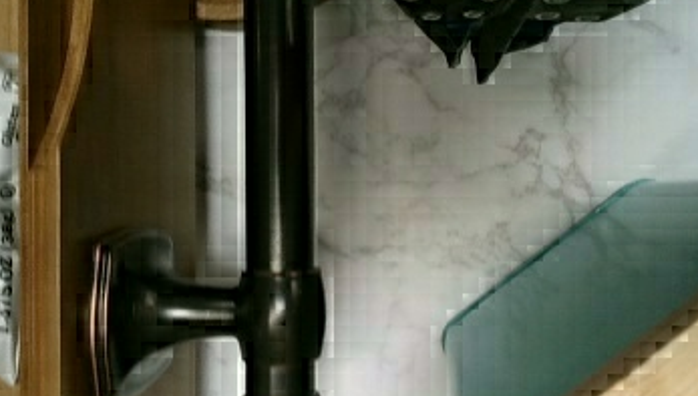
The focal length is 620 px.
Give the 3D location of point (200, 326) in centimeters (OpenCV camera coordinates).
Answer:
(-4.4, 3.8, 18.6)

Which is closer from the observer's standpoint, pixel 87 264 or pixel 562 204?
pixel 87 264

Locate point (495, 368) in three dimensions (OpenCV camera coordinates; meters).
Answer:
(0.040, 0.046, 0.171)

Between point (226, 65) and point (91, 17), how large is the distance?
0.094 metres

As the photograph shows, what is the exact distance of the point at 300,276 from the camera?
0.615ft

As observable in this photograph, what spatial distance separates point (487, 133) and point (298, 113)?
10.3 cm

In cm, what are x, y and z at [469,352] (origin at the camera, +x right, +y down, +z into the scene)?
(4.0, 5.1, 20.7)

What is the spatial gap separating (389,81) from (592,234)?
0.103m

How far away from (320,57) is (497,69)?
0.250ft

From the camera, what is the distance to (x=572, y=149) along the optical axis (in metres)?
0.255

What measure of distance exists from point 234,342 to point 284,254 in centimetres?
10.8

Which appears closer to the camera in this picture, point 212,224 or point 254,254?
point 254,254

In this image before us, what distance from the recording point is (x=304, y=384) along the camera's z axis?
18.7 cm

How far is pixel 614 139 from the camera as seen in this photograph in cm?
25.3

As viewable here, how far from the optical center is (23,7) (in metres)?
0.166

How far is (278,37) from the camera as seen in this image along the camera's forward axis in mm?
186

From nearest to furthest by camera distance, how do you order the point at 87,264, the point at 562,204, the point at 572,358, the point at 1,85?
the point at 572,358 < the point at 87,264 < the point at 1,85 < the point at 562,204

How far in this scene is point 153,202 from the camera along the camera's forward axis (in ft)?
0.730

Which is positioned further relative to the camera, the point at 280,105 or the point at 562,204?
the point at 562,204

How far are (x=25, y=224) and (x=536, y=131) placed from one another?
0.626 feet

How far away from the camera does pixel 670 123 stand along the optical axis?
249mm

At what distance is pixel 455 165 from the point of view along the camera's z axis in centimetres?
26.3

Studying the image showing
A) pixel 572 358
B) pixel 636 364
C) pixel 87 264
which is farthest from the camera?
pixel 87 264
